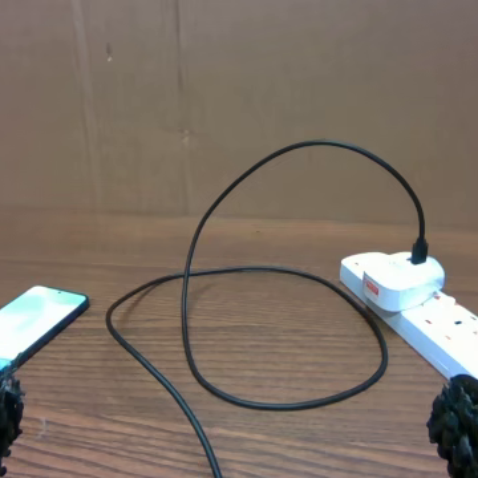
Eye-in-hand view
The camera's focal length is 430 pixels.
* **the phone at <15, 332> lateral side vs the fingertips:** Left.
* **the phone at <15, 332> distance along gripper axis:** 0.25 meters.
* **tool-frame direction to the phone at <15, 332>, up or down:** Down.
